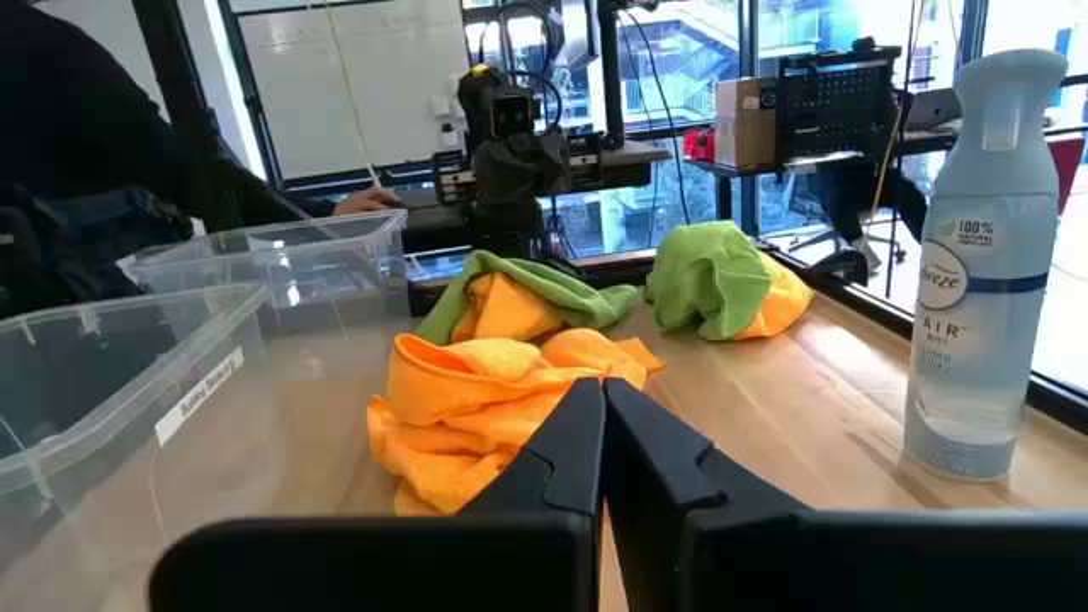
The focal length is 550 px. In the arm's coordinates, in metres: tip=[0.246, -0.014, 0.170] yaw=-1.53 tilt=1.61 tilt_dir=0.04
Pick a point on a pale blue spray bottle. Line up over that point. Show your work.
Pale blue spray bottle: pixel (978, 255)
Where the gripper would land: below the picture
Error right in the picture ≈ 0.213 m
Error up in the picture ≈ 0.188 m
Picture right, in the arm's axes = (cos(yaw), sin(yaw)) = (cos(-1.53), sin(-1.53)) = (0.041, -0.999)
Picture up, in the arm's axes = (-sin(yaw), cos(yaw)) = (0.999, 0.041)
Move = error right · picture right + error up · picture up = 0.213 · (0.041, -0.999) + 0.188 · (0.999, 0.041) = (0.197, -0.205) m
New position = tip + move = (0.246, -0.014) + (0.197, -0.205) = (0.443, -0.219) m
Length of the move = √(0.197² + (-0.205)²) = 0.284 m
Already lined up (within 0.02 m)? 0.284 ≥ 0.02, so no
